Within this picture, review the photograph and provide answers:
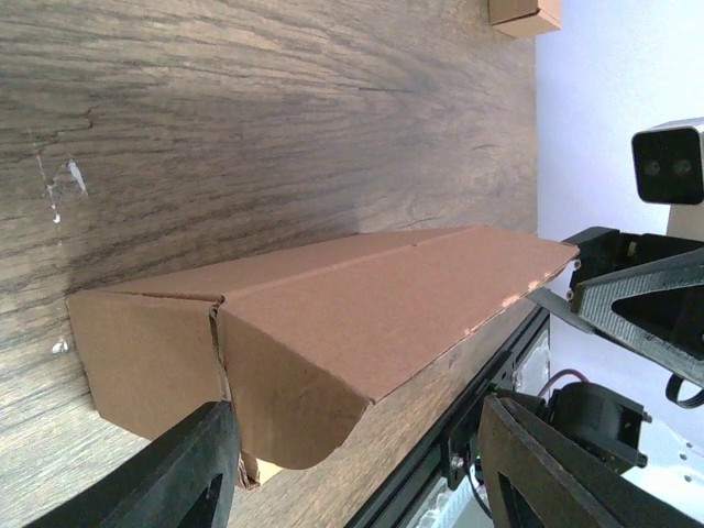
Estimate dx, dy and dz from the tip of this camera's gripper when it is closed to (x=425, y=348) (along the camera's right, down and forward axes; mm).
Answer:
(16, -16, 7)

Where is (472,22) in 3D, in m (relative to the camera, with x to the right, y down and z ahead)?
(0.116, -0.245, 0.426)

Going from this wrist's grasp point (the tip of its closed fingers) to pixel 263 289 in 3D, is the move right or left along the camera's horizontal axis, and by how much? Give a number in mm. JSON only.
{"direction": "left", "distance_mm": 27}

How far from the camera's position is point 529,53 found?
1.886 feet

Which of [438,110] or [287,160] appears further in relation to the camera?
[438,110]

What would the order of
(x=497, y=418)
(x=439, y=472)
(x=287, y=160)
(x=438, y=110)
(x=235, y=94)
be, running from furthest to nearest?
1. (x=439, y=472)
2. (x=438, y=110)
3. (x=287, y=160)
4. (x=235, y=94)
5. (x=497, y=418)

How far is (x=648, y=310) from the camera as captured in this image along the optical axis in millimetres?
228

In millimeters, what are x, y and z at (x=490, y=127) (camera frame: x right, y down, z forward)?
(150, -158, 481)

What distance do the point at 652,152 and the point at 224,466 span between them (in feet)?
0.869

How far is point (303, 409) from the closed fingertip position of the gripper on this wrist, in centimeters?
1.3

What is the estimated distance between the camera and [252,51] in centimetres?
22.0

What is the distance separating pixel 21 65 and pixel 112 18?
4.1 cm

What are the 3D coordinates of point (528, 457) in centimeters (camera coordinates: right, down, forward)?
(2.8, 3.1, 6.9)

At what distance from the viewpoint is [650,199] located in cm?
24.6

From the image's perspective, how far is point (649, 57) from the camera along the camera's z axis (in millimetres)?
563

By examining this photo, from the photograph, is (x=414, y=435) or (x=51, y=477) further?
(x=414, y=435)

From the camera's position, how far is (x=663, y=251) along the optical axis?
0.231 meters

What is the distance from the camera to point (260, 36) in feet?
0.732

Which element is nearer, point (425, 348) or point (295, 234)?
point (425, 348)

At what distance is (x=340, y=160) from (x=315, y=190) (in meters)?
0.032

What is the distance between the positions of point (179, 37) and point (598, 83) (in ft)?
2.003

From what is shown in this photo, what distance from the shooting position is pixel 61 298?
15.8cm

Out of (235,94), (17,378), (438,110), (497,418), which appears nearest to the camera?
(497,418)

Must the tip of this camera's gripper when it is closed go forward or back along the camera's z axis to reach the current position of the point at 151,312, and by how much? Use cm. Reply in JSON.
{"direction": "forward", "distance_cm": 3.2}

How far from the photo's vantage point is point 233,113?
0.214m

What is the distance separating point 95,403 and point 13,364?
0.107 ft

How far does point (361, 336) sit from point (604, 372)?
75.5 centimetres
